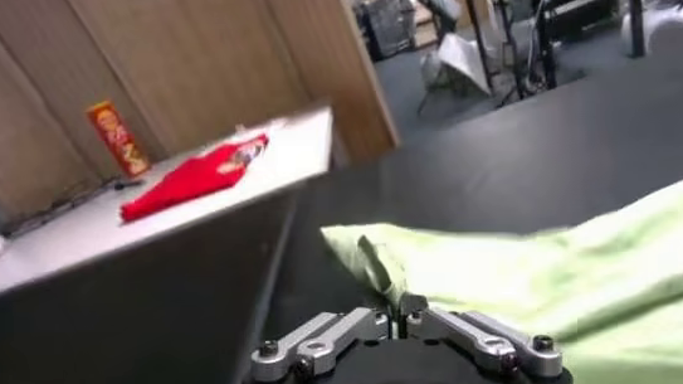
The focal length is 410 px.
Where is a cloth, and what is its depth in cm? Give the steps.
Position in the image: (209, 173)
Edge pixels: (120, 211), (263, 149)
Size in the image = sqrt((263 - 120)^2 + (211 - 149)^2) = 156 px
Physical size: about 29.4 cm
Distance = focal length * physical size / size in the image = 410 * 29.4 / 156 = 77.3 cm
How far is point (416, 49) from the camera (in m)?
5.808
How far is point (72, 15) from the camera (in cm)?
111.7
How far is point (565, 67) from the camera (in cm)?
305.7
